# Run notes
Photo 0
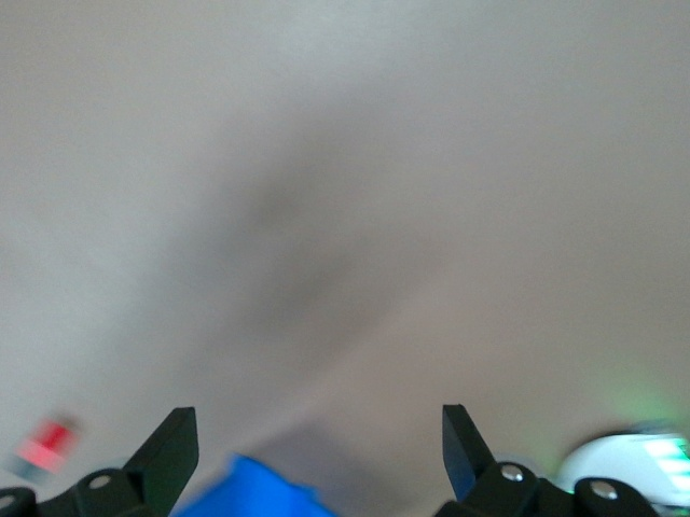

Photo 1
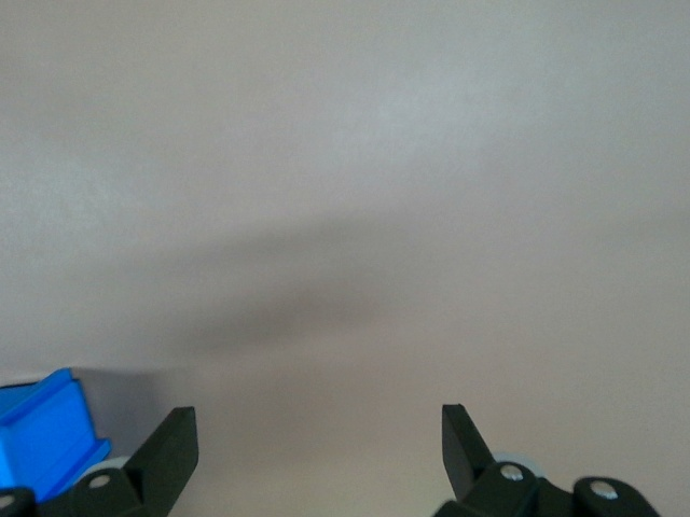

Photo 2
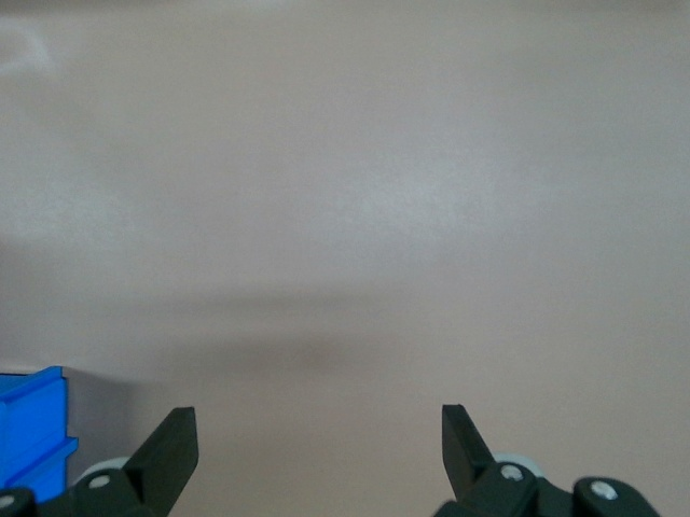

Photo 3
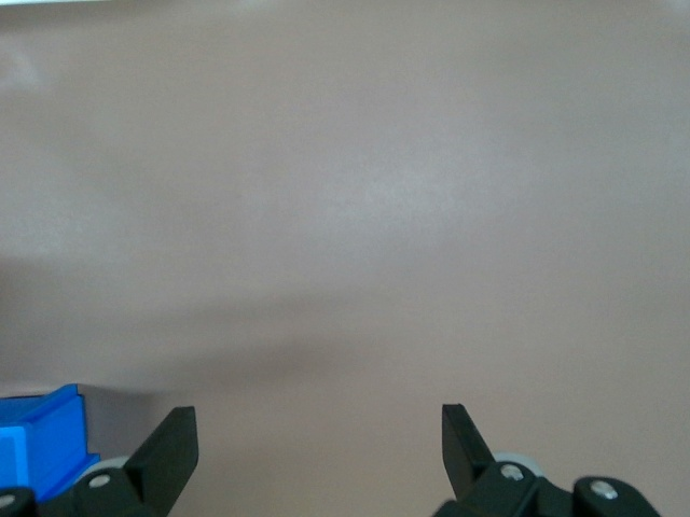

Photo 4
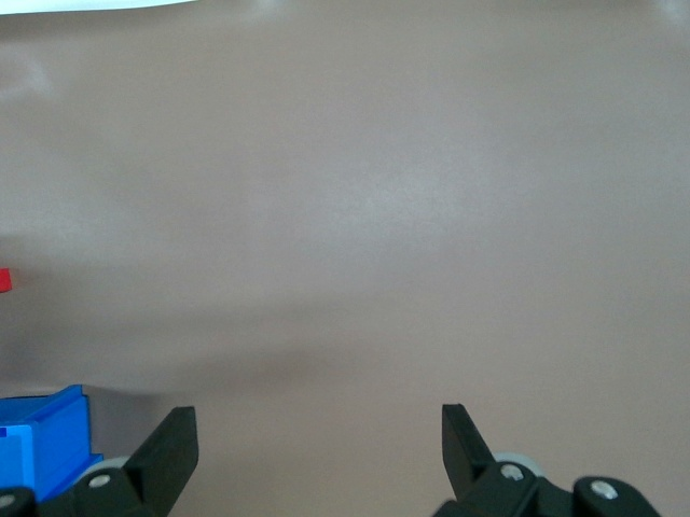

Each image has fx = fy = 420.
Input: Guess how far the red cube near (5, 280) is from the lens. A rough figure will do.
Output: 25 inches
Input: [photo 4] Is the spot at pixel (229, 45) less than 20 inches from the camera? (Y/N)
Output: N
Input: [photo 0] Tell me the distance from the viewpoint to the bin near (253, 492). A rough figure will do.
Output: 22 inches
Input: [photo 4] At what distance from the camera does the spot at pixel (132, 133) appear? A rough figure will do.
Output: 25 inches
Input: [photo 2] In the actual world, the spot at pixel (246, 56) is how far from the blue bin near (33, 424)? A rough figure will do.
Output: 24 inches
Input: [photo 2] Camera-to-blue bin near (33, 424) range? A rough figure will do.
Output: 23 inches
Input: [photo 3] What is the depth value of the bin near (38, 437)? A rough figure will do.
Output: 21 inches
